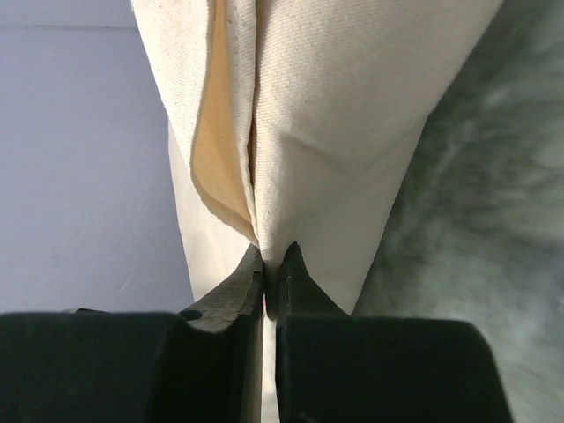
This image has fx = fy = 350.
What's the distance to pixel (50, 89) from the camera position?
18.9 in
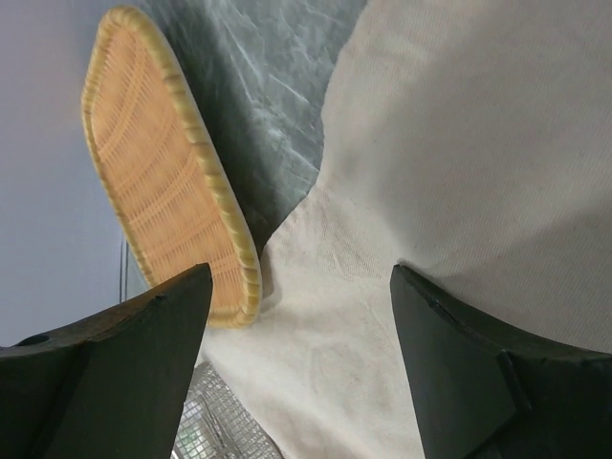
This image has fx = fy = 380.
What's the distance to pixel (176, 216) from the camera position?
9.9 in
